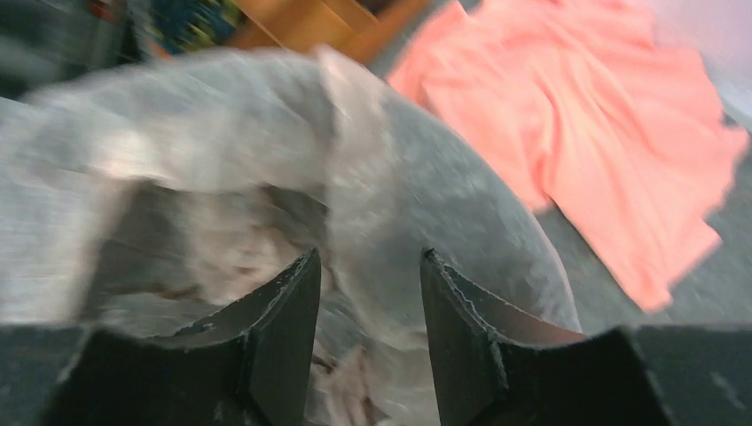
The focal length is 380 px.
> Please report the left/right offset of the cloth at [583, 106] from the gripper.
[A] 9.1 inches right
[B] 9.1 inches left
[A]
> Question for the scene: gripper goes 19 inches ahead in its facing direction — is the cloth at [583, 106] still beyond it?
[A] No
[B] Yes
[A]
